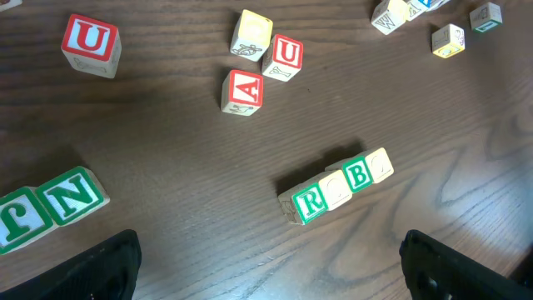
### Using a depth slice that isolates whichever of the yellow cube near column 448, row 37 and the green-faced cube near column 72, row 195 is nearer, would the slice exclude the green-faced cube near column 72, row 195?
no

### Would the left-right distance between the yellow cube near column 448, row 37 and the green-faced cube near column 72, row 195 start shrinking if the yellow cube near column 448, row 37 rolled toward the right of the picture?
no

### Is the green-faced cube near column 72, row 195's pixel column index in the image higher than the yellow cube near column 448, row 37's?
no

